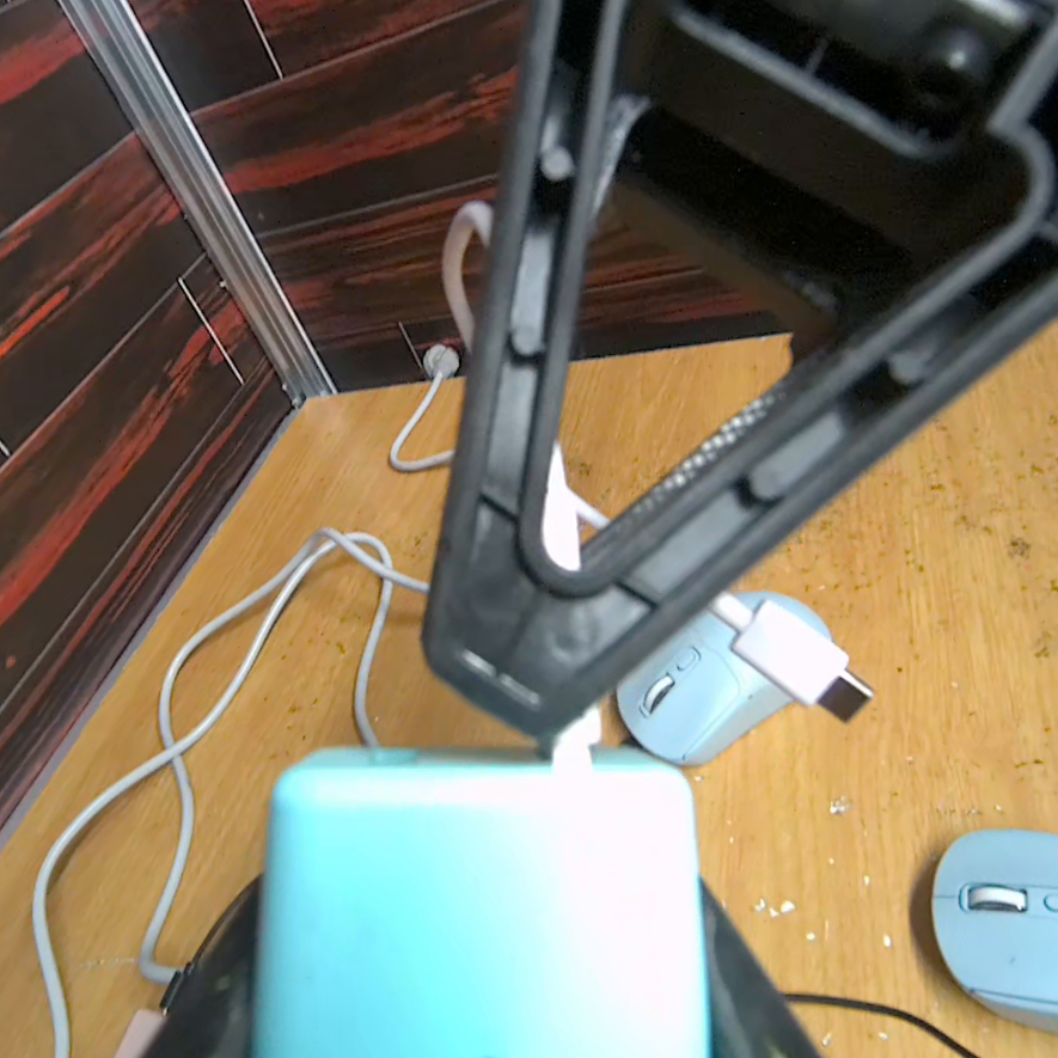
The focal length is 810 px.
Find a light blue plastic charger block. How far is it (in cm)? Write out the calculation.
Position in the image: (477, 1005)
Opposite edges: (258, 956), (703, 956)
Size in pixels = 703 - 258 = 445 px
Real size ≈ 3.7 cm
Distance = focal length × real size / size in pixels = 810 × 3.7 / 445 = 6.7 cm
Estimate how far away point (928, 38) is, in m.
0.079
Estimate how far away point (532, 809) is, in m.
0.069
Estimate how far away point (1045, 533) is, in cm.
39.4
